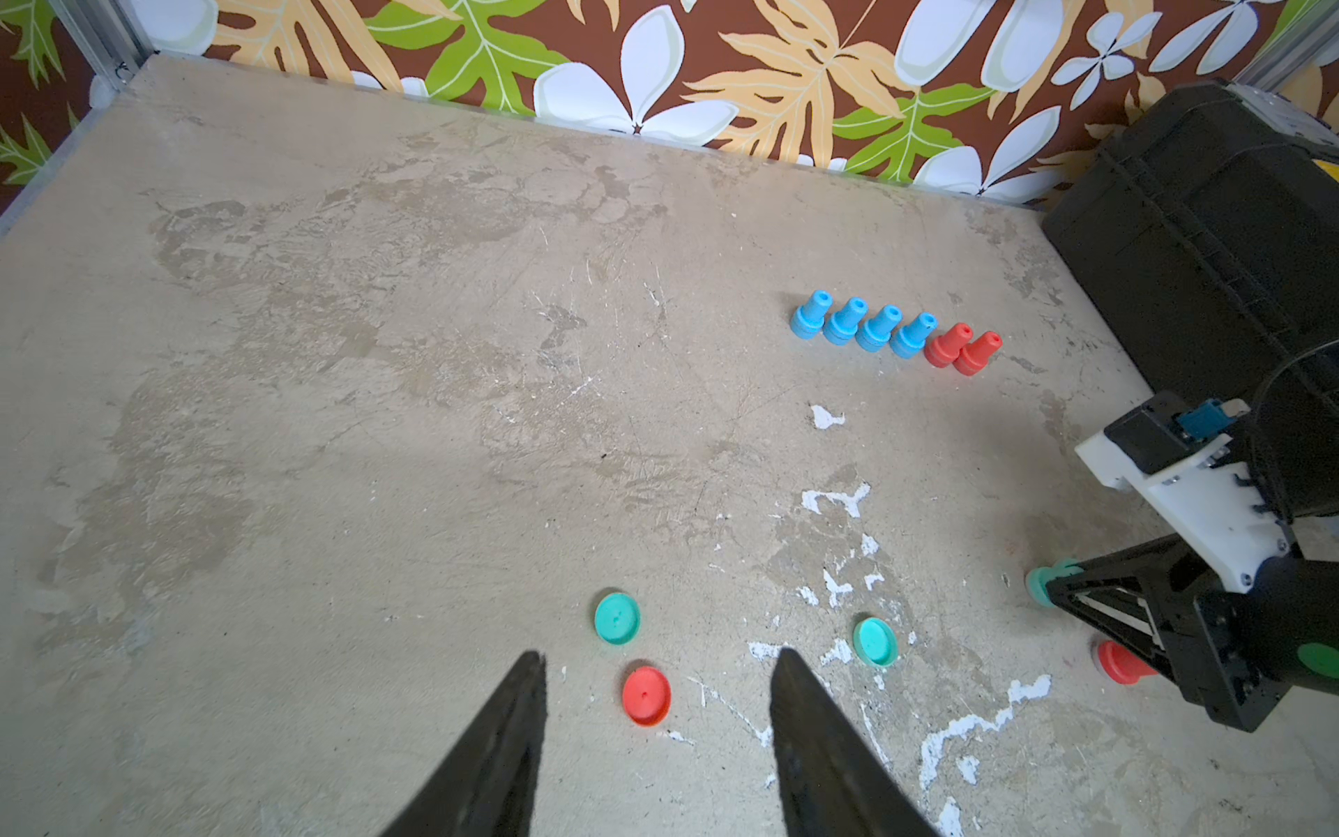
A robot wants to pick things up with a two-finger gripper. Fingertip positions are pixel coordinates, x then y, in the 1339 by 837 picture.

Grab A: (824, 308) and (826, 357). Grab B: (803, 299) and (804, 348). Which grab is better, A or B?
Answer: B

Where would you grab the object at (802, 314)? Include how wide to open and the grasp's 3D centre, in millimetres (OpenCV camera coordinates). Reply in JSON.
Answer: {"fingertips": [[803, 351], [804, 296]], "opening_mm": 62, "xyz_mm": [125, -74, 417]}

